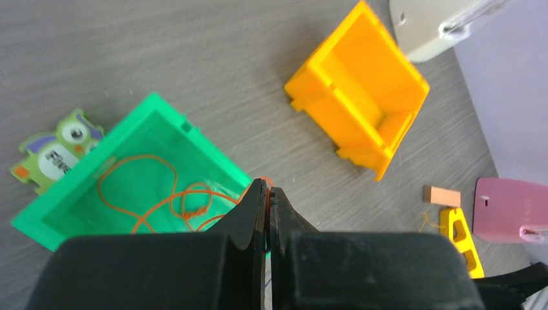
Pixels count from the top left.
[request] Of the two, the green bin at [194, 142] and the spot at pixel [283, 160], which one is farther back?
[reply] The spot at pixel [283, 160]
[request] Do you think the spot at pixel [57, 257] or the spot at pixel [47, 133] is closer to the camera?
[reply] The spot at pixel [57, 257]
[request] Who is nearer to the camera, the spot at pixel [92, 81] or the spot at pixel [508, 39]?
[reply] The spot at pixel [92, 81]
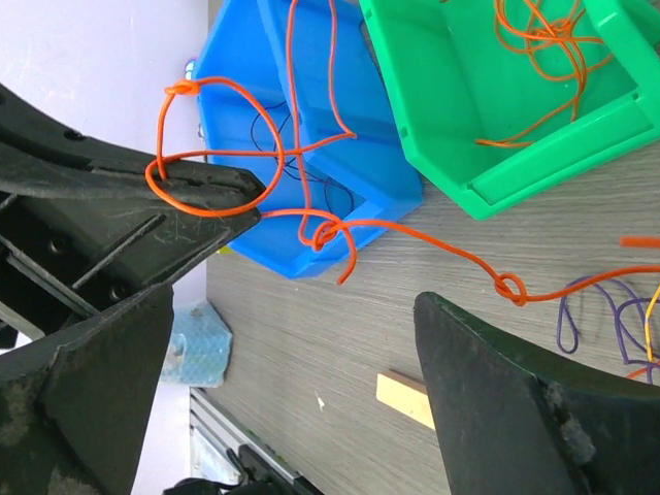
[request] Of the two, the green bin at [583, 155] and the spot at pixel [102, 262], which one is farther back?
[reply] The green bin at [583, 155]
[request] Do you think the spot at pixel [63, 297] or the spot at pixel [75, 53] is closer to the camera?
[reply] The spot at pixel [63, 297]
[request] Who is nearer to the camera, the spot at pixel [223, 254] or the spot at pixel [441, 413]?
[reply] The spot at pixel [441, 413]
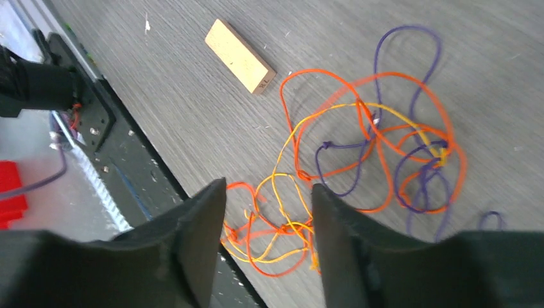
[request] Of the two, the spot at pixel [54, 196] and the spot at pixel [2, 101], which one is farther back?
[reply] The spot at pixel [54, 196]
[request] Do you think the spot at pixel [283, 200] or the grained tabletop at [160, 108] is closer to the camera?
[reply] The spot at pixel [283, 200]
[request] Who is nearer to the camera, the spot at pixel [238, 233] or the spot at pixel [113, 15]?
[reply] The spot at pixel [238, 233]
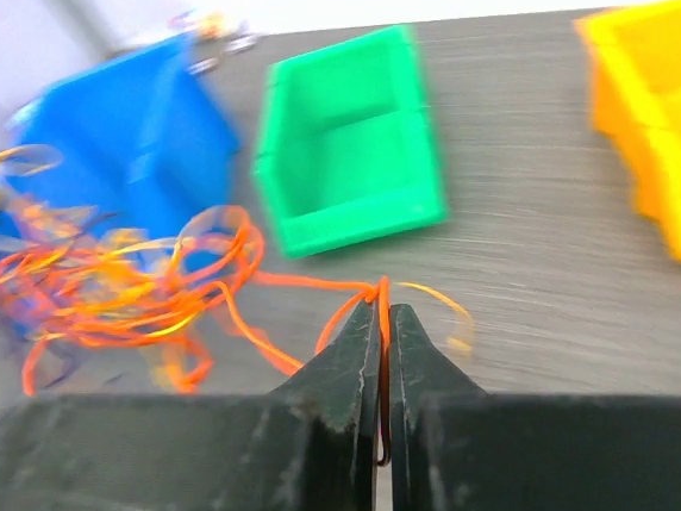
[request] Of the two, the spot at pixel [319, 7] and the spot at pixel [245, 149], which one is farther back?
[reply] The spot at pixel [319, 7]
[request] Do you think the spot at pixel [513, 456] or the spot at pixel [282, 31] is closer to the camera?
[reply] The spot at pixel [513, 456]
[request] Who is nearer to the camera, the spot at pixel [591, 163] or the spot at pixel [245, 155]?
[reply] The spot at pixel [591, 163]
